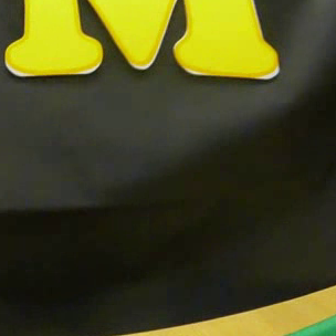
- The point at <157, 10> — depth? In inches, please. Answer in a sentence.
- From the lens, the point at <157, 10> is about 15.4 in away.
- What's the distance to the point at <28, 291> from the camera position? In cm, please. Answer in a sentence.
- Along the camera's viewing axis, the point at <28, 291> is 36.7 cm out.
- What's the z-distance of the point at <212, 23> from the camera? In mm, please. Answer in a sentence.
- In this image, the depth of the point at <212, 23> is roughly 412 mm.
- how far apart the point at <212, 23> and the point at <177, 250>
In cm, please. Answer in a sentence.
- As the crow flies, the point at <212, 23> to the point at <177, 250> is 31.5 cm.
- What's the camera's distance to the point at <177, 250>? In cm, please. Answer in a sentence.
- The camera is separated from the point at <177, 250> by 44.0 cm.
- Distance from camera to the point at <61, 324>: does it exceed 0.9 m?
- No
